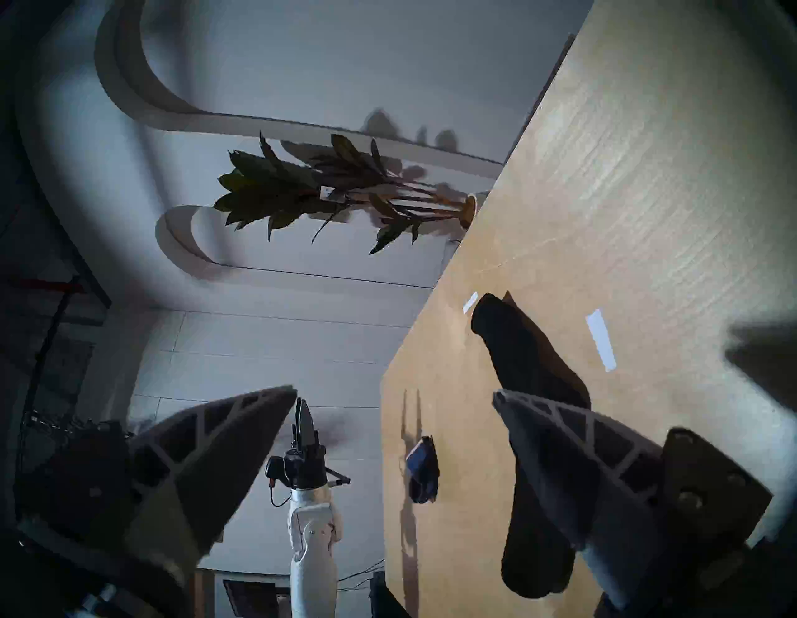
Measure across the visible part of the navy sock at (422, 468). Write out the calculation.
Real size ≈ 10.1 cm
Opposite edges: (419, 439), (426, 503)
Apparent size = √((426 − 419)² + (503 − 439)²) = 64 px
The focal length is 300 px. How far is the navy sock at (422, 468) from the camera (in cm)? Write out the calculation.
Depth = focal length × real size ÷ apparent size = 300 × 10.1 ÷ 64 = 47.3 cm
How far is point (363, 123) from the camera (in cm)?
156.3
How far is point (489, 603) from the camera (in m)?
0.281
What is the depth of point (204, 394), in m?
2.285
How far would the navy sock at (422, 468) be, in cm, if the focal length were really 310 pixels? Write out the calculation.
Depth = focal length × real size ÷ apparent size = 310 × 10.1 ÷ 64 = 48.9 cm
